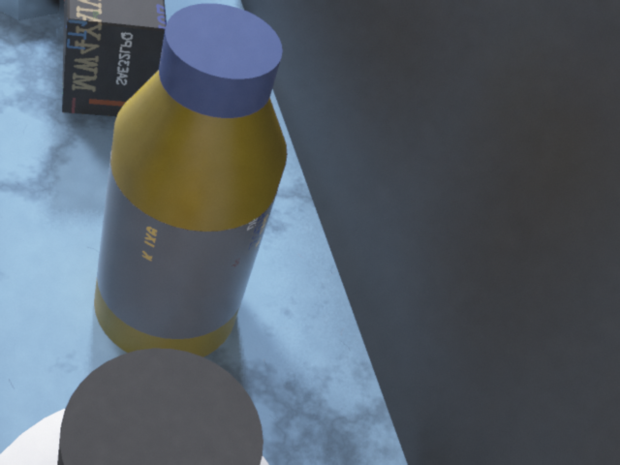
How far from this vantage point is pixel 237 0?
436mm

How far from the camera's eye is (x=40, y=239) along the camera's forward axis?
12.33 inches

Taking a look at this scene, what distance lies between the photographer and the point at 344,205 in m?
0.329

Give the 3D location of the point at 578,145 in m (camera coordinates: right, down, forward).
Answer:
(0.061, -0.020, 0.202)

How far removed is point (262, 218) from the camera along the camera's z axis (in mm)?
256

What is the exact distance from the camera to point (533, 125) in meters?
0.218

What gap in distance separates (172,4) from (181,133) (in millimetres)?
211

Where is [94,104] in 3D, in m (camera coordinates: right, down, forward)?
(-0.086, -0.051, 0.355)

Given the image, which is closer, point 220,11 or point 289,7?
point 220,11

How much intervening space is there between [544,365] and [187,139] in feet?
0.348

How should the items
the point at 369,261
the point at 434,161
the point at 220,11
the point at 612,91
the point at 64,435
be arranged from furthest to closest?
the point at 369,261 → the point at 434,161 → the point at 220,11 → the point at 612,91 → the point at 64,435

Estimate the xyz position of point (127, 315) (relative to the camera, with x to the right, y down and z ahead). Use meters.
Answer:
(-0.057, 0.026, 0.278)

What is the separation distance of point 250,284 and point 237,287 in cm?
4.6

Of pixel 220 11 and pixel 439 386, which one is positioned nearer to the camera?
pixel 220 11

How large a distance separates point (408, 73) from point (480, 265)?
0.069 meters

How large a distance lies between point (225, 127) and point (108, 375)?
10.5 centimetres

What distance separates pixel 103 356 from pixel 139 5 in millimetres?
135

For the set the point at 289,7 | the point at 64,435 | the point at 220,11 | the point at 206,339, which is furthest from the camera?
the point at 289,7

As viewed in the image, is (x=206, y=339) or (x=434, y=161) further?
(x=206, y=339)

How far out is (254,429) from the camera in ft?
0.448

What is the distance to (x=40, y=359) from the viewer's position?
28.3 cm

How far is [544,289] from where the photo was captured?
0.712 ft

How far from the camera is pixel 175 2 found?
42.2cm
